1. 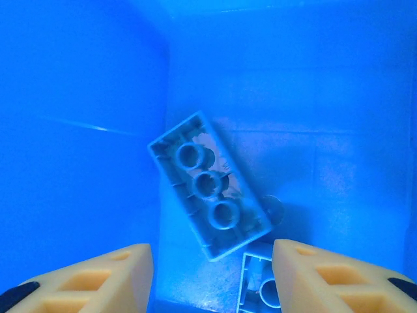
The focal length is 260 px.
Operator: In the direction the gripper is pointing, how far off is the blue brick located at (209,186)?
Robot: Estimated 34 mm.
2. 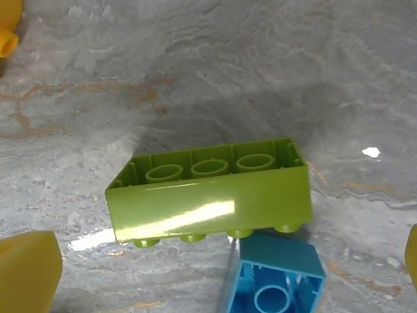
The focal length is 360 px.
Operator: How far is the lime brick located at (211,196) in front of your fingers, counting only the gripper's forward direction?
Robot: 18 mm more.
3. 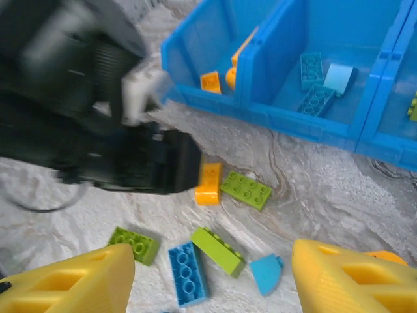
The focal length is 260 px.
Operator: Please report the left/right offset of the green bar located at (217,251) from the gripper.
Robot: 8 mm to the right, more or less.
